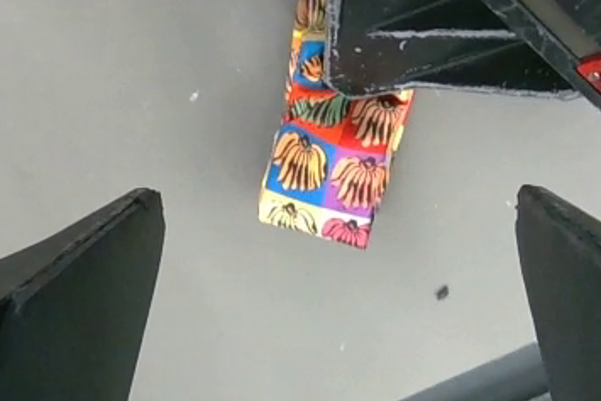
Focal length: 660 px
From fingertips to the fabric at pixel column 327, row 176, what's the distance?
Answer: 0.047 meters.
